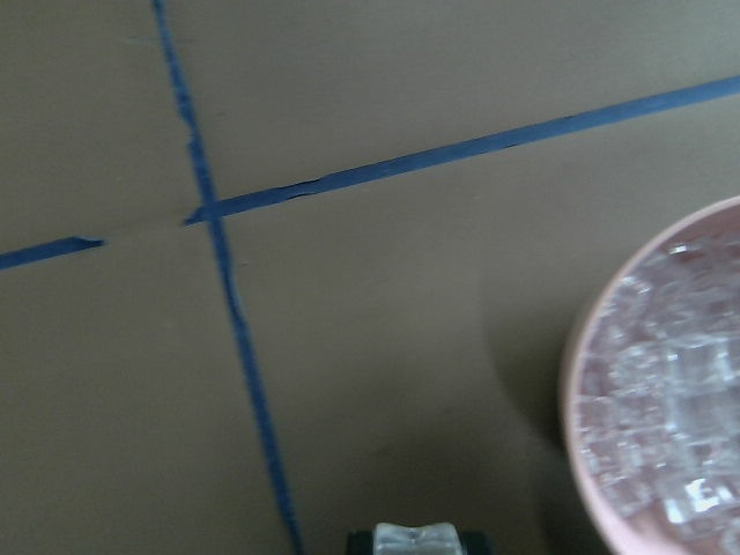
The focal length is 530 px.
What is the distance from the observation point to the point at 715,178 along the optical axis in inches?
12.21

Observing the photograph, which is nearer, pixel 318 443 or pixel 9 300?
pixel 318 443

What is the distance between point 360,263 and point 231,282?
0.286 ft

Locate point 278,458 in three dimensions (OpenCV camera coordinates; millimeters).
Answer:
(-62, 121, 355)

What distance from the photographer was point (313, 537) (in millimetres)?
353

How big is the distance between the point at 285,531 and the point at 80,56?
346mm

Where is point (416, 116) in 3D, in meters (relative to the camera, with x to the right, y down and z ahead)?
(0.028, -0.099, 0.333)

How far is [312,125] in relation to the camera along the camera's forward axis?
1.122ft

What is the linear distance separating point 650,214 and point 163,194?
30.7 cm

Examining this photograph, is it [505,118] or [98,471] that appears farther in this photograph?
[98,471]

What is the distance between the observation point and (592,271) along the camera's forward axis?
12.72 inches

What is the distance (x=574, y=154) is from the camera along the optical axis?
0.321m

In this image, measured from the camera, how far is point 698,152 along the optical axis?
0.311 metres

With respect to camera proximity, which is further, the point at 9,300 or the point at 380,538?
the point at 9,300

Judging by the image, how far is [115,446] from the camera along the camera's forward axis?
366 mm

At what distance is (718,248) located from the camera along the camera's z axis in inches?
11.55

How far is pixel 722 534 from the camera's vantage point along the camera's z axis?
28.4 centimetres

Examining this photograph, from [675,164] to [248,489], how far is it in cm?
33.6

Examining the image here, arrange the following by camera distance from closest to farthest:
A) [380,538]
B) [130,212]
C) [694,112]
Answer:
1. [380,538]
2. [694,112]
3. [130,212]

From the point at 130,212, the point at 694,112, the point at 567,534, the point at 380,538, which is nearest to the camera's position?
the point at 380,538

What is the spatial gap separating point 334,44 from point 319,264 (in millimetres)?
139

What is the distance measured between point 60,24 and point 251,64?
0.137m

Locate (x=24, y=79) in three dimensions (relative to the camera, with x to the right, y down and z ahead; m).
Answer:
(-0.238, -0.135, 0.365)
